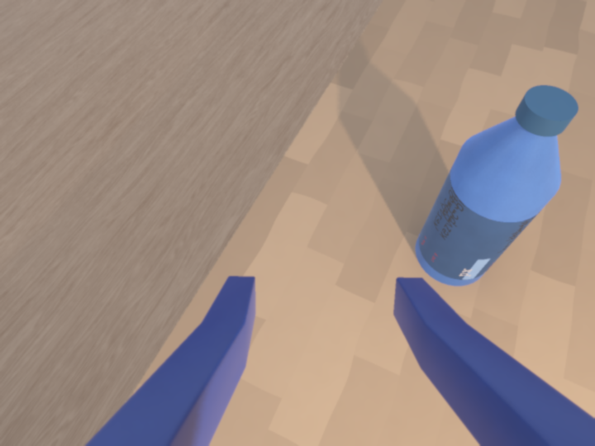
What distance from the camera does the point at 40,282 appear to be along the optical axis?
1.42m

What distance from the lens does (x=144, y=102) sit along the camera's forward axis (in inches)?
73.92

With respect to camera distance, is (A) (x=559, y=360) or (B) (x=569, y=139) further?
(B) (x=569, y=139)

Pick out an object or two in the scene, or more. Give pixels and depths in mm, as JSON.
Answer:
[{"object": "bottle", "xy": [496, 188], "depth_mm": 274}]

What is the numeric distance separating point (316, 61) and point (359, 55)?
5.059 feet

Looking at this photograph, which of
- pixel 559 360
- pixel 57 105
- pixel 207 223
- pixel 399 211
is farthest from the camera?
pixel 57 105

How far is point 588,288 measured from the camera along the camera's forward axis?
38.8cm

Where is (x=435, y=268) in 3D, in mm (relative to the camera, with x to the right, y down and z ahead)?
(127, 41, 379)

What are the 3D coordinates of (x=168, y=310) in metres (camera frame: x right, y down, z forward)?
(-0.426, 0.290, 1.363)

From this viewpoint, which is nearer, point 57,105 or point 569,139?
point 569,139

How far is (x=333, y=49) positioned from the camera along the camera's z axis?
6.739 ft

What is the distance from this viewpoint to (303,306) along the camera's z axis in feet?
1.26

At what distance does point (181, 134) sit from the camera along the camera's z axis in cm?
177.1

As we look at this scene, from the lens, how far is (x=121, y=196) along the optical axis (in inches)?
63.26

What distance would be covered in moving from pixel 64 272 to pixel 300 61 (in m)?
1.39

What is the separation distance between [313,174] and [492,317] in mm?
228

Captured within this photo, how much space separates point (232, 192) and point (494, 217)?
1381 millimetres

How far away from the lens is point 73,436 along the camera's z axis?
3.852 ft
